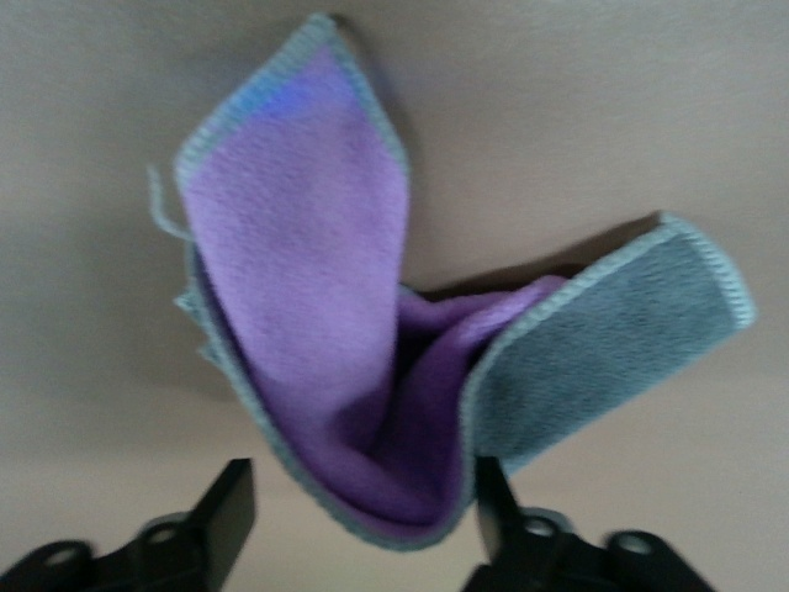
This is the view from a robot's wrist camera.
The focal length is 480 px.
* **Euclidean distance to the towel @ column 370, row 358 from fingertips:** 46 mm.
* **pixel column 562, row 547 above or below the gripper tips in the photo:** Below.
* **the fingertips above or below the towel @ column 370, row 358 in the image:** Below.
